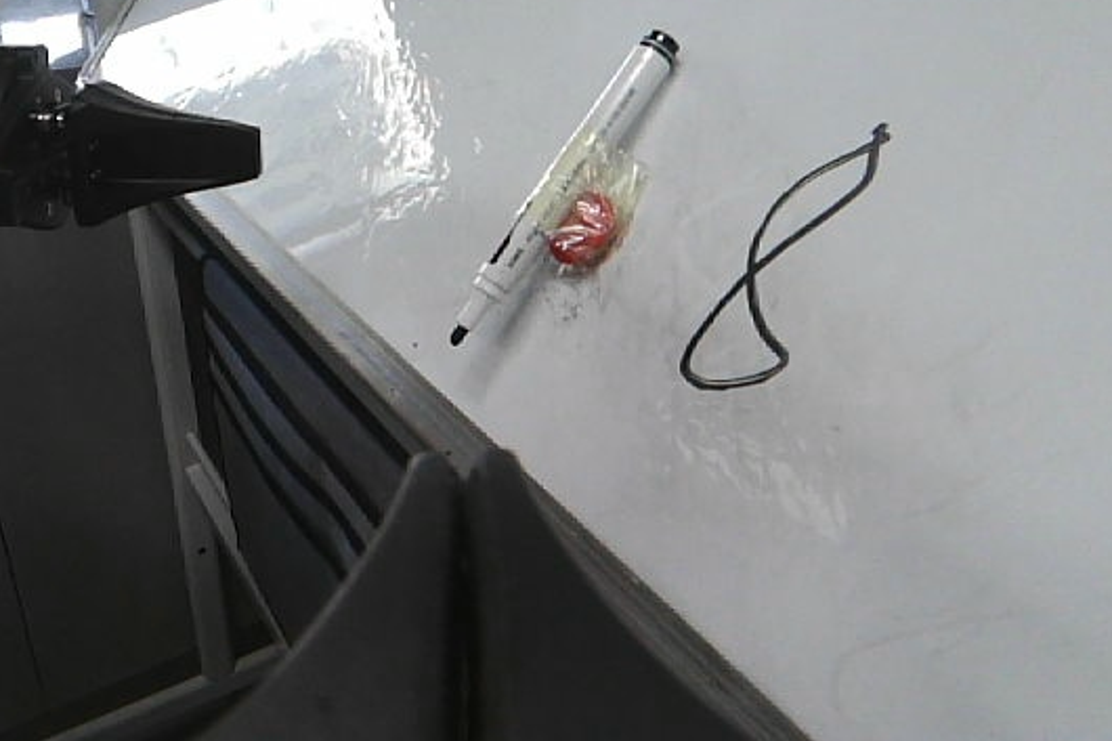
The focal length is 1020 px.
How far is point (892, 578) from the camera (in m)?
0.258
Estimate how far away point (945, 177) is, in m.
0.290
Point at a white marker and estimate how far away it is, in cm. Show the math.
Location: (647, 66)
Endpoints: (453, 344), (668, 36)
Size in pixels = √((668 - 453)² + (344 - 36)²) = 376 px
Physical size ≈ 14.3 cm
Distance = focal length · physical size / size in pixels = 1020 · 14.3 / 376 = 38.8 cm
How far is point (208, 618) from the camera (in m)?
1.272
